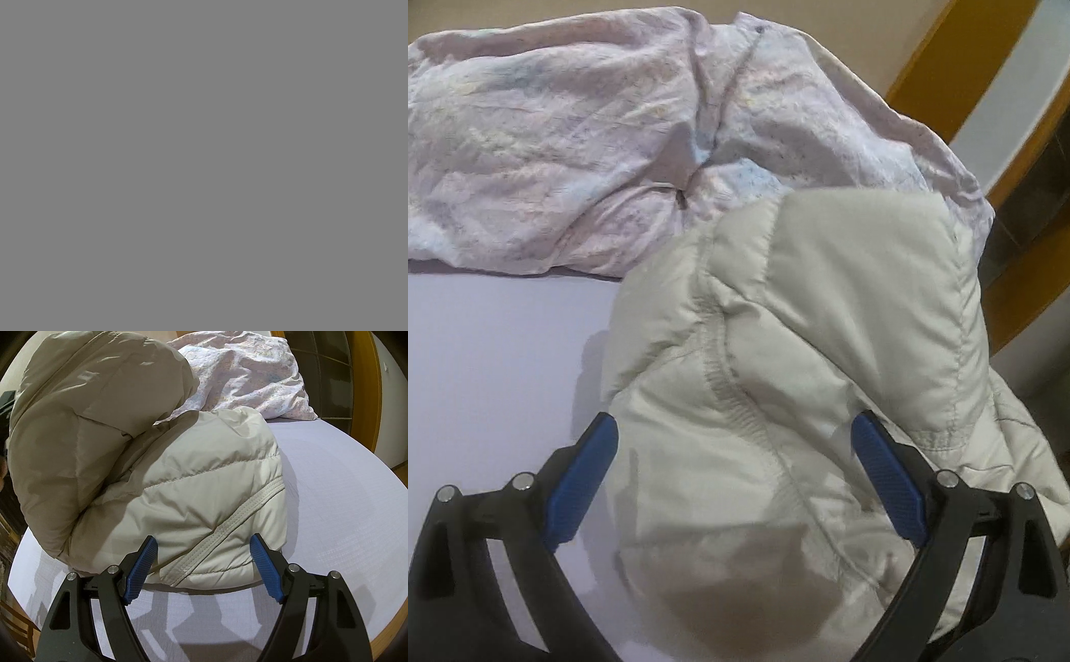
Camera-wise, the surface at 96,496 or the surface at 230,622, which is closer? The surface at 230,622 sits closer.
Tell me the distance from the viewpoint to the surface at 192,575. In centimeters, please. Around 10.4 cm.
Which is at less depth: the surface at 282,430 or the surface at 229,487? The surface at 229,487 is nearer the lens.
